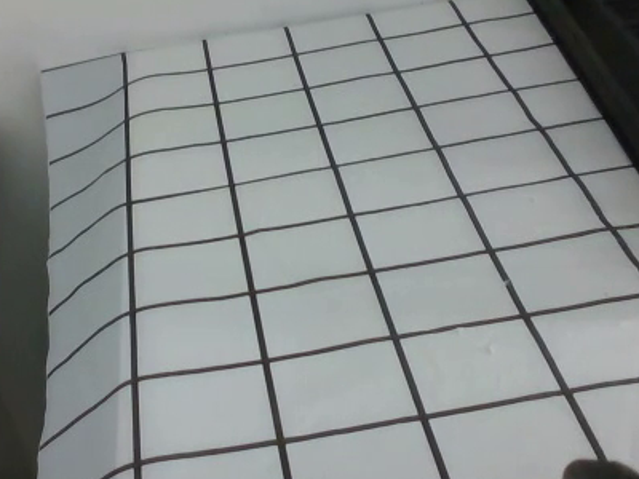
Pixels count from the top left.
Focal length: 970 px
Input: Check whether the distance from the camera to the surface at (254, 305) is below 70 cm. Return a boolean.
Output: True
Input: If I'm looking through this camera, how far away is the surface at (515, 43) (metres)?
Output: 0.587 m.
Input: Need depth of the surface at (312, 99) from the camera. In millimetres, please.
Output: 555 mm.
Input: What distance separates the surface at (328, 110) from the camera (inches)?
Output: 21.5 in.
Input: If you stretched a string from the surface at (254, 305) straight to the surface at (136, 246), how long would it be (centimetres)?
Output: 7.5 cm.
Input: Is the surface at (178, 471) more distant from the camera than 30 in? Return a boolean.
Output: False
